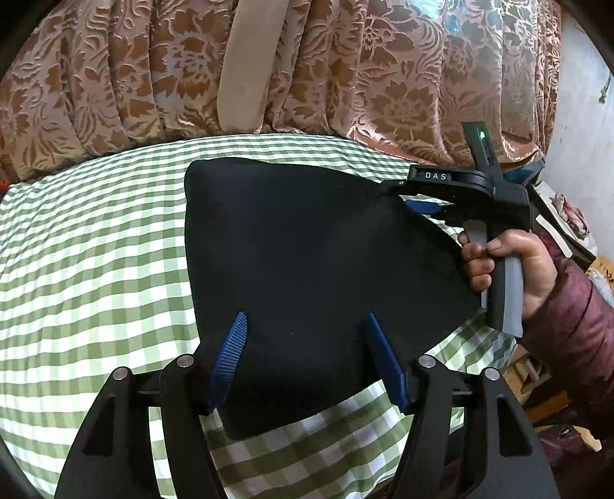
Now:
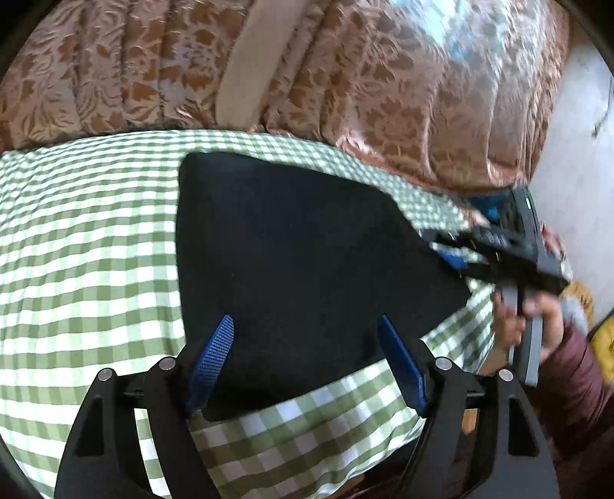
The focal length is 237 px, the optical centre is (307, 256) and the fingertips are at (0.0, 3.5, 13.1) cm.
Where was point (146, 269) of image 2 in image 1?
[159, 288]
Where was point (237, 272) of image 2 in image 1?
[251, 283]
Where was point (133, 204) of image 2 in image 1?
[142, 222]
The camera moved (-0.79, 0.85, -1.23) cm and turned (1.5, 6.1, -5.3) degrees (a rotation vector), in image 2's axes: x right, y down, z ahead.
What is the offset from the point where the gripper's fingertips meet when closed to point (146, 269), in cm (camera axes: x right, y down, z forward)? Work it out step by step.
In image 1: (159, 288)
Lens distortion: too large to triangulate
Depth by eye ≈ 17.8 cm
Right of the camera ≈ -14.5 cm
Down from the camera ≈ 1.2 cm
Offset = (right, down, depth) − fingertips = (-14.5, 1.2, 17.8) − (0.0, 3.5, 13.1) = (-14.5, -2.3, 4.7) cm
If I closed now, would that point be between the fingertips? no
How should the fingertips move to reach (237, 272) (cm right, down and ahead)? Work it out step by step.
In image 1: (251, 283)
Lens distortion: small
Corrected for the turn = (251, 283) rotated by (-1.5, -6.1, 5.3) degrees = (221, 284)
Disparity in x = 221 − 237 = -16 px
Pixels from centre = 221 − 307 = -86 px
Depth = (focal length × move right − pixels from centre × move ahead) / disparity = (237 × (-0.79) − (-86) × (-1.23)) / (-16) = (-187.23 − 105.78) / (-16) = -293.01 / (-16) = 18.3 cm
Right of the camera ≈ -5.6 cm
Down from the camera ≈ 1.2 cm
Offset = (right, down, depth) − fingertips = (-5.6, 1.2, 18.3) − (0.0, 3.5, 13.1) = (-5.6, -2.3, 5.2) cm
If I closed now, would that point be between the fingertips? no
